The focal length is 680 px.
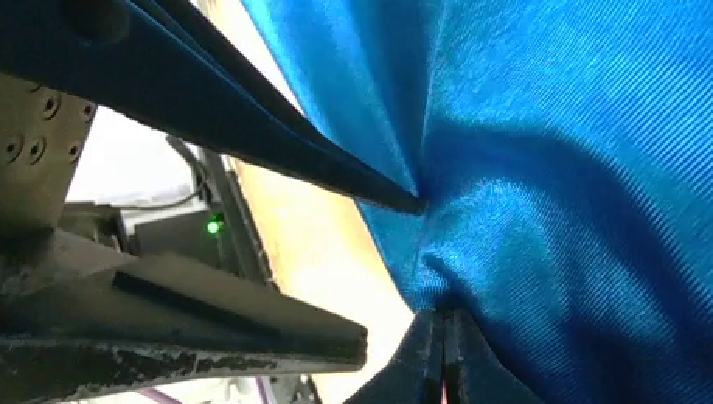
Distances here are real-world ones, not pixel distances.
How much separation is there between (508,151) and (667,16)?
0.126ft

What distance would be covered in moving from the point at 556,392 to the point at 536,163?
0.04 meters

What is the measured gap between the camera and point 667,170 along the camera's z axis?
0.08 meters

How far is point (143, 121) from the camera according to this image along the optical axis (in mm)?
112

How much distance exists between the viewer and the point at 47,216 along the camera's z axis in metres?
0.17

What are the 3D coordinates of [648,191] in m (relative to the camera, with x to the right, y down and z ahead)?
(0.038, -0.001, 0.083)

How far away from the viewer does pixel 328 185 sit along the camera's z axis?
13.4cm

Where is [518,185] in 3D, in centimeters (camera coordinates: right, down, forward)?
(2.7, -0.3, 11.1)

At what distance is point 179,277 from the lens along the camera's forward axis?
0.517 feet

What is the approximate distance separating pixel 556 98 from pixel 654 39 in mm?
20

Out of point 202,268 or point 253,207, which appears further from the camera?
point 253,207

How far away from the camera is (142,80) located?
10.9cm

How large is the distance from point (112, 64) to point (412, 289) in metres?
0.08

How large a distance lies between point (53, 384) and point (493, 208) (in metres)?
0.08

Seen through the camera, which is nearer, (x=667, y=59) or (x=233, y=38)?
(x=667, y=59)

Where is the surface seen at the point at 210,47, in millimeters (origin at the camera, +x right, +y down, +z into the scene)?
(-32, -34, 158)

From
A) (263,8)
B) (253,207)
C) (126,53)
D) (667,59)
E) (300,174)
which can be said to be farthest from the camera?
(253,207)

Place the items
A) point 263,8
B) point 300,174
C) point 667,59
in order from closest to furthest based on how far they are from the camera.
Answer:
point 667,59, point 300,174, point 263,8

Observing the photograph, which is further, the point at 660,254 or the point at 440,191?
the point at 440,191

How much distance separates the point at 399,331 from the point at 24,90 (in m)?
0.12

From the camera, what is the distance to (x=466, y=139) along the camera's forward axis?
122 millimetres

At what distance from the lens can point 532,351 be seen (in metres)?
0.11

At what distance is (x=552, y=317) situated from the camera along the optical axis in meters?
0.11
